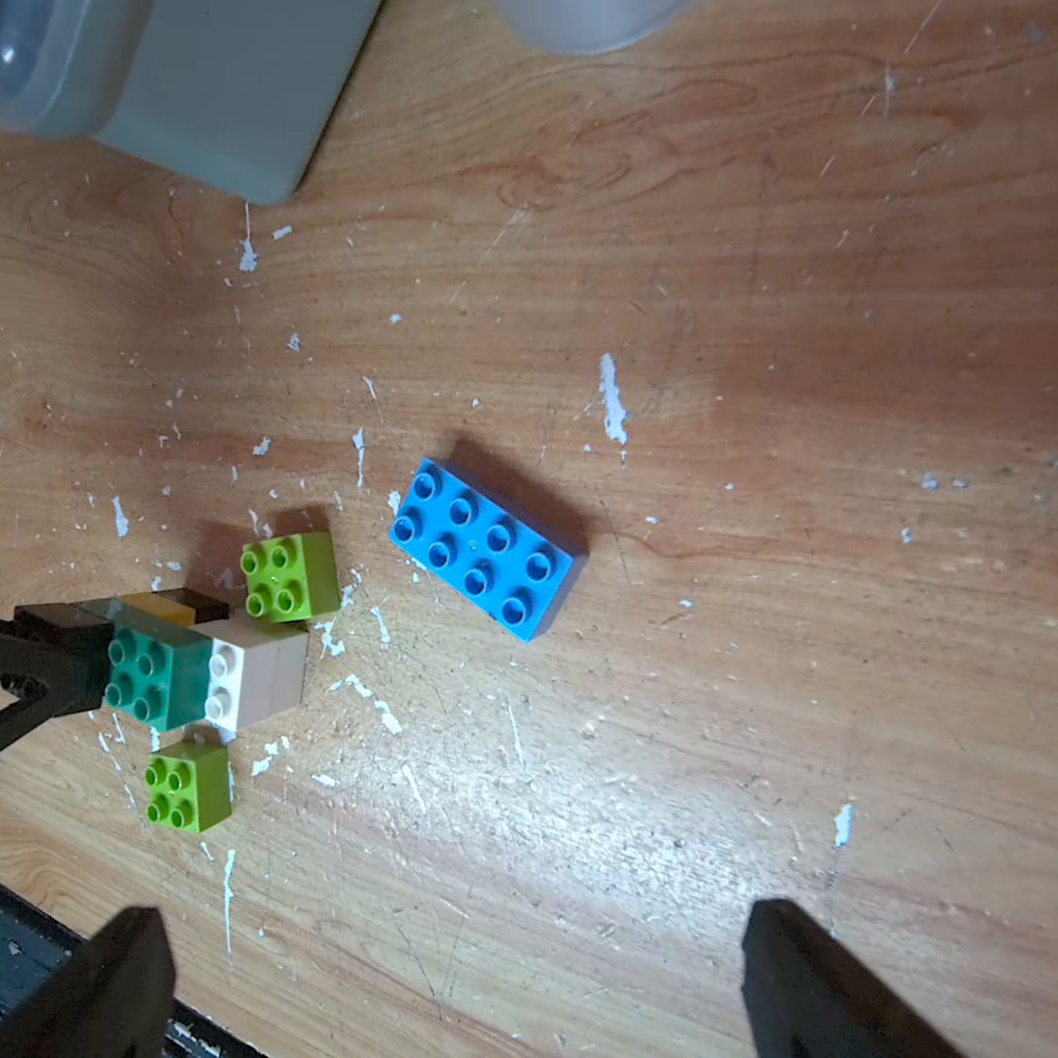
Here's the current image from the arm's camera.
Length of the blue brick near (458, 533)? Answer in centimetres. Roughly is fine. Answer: Approximately 7 cm
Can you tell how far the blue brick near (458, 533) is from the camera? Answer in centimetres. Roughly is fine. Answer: Approximately 22 cm
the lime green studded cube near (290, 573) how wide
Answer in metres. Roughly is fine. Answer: Approximately 0.04 m
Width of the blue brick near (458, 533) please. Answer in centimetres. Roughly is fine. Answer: Approximately 3 cm
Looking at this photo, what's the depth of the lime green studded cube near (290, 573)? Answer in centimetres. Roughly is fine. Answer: Approximately 26 cm
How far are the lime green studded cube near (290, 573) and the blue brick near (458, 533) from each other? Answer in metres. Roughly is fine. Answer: Approximately 0.08 m
